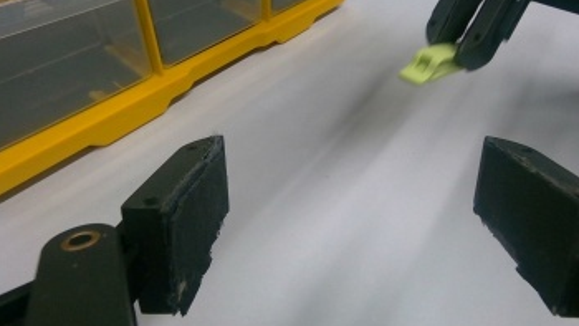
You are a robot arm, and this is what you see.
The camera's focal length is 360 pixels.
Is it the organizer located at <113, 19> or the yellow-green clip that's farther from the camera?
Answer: organizer
